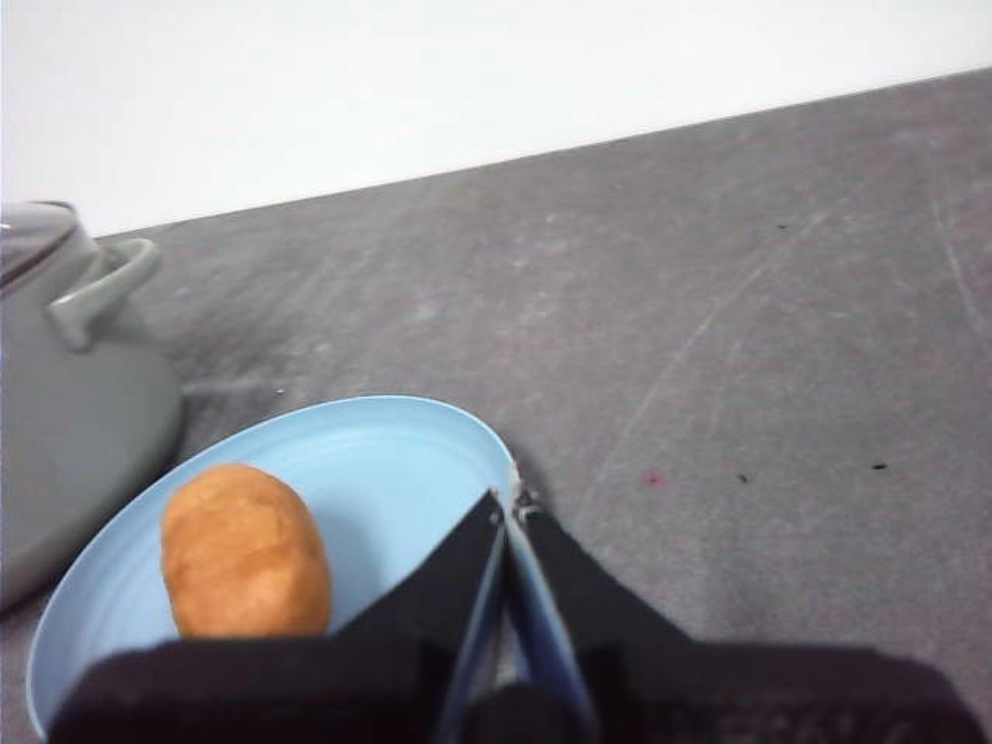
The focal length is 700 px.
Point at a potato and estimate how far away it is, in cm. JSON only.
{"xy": [245, 554], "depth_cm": 24.3}
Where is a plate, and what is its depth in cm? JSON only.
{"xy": [388, 465], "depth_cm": 34.5}
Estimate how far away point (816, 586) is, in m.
0.244
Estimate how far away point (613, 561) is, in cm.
27.3
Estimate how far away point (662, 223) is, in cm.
52.9
